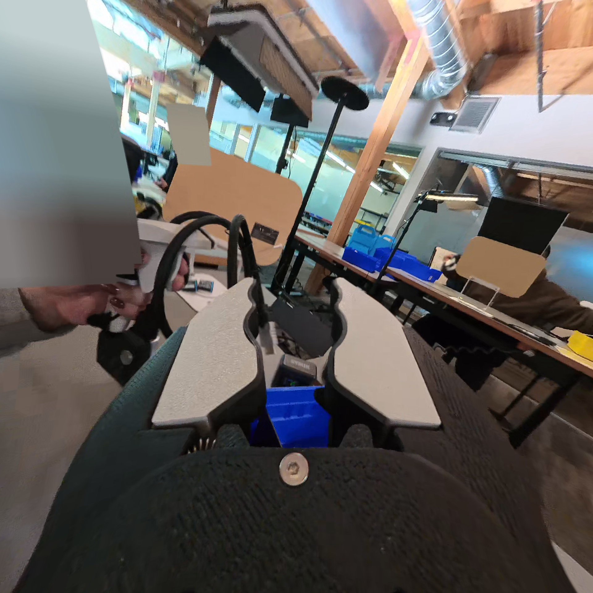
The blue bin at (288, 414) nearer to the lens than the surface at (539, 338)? yes
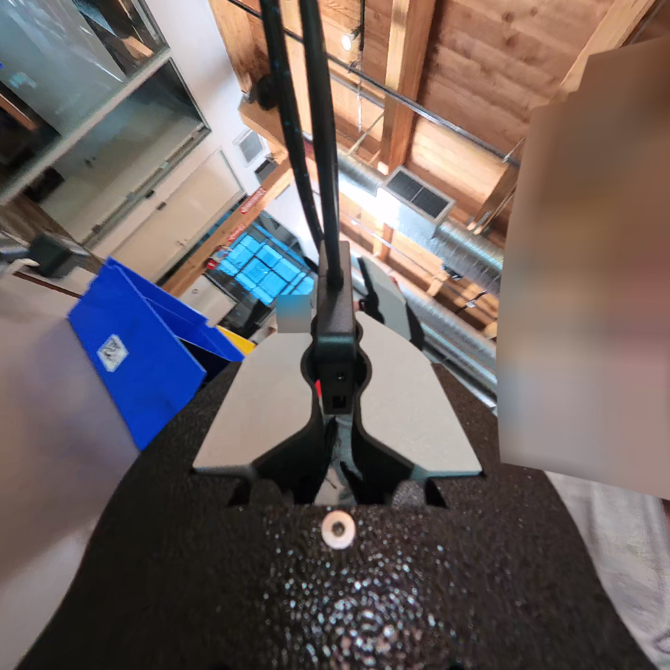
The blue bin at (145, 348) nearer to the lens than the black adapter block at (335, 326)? no
